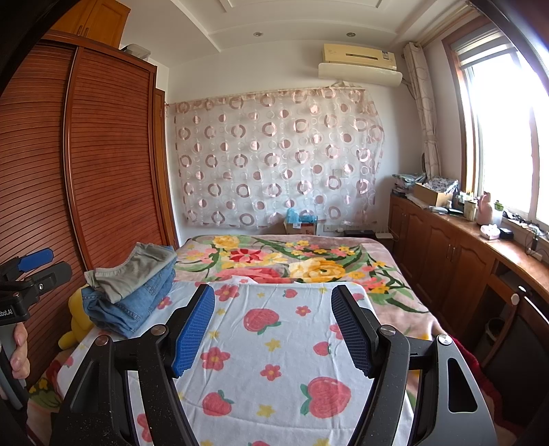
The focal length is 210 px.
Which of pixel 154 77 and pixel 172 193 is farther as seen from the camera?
pixel 172 193

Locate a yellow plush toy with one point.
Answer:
[77, 323]

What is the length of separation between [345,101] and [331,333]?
7.008 feet

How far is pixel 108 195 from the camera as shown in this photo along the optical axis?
0.844m

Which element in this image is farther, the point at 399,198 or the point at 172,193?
the point at 172,193

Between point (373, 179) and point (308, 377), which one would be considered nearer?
point (308, 377)

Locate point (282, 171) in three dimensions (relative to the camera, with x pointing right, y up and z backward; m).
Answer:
(0.118, 0.643, -2.049)

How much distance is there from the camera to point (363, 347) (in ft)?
0.229

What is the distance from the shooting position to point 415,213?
146.9 cm

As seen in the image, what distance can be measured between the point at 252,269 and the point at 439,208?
1363 millimetres

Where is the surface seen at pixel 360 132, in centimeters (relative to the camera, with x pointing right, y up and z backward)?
(87.4, 102.2, -179.6)

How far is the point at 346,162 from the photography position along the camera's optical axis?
1.911 metres

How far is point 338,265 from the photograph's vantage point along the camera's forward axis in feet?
3.360

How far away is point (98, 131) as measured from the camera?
69.8 cm

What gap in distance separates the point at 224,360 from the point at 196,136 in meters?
2.233

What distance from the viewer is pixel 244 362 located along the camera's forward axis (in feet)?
0.942

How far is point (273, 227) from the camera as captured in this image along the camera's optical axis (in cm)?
222.7

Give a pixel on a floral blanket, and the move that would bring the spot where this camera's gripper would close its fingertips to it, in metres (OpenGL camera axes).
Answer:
(292,257), offset (0.117, -0.070, -1.033)

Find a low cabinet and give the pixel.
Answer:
(463, 247)

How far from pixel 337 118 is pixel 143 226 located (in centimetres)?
188.5
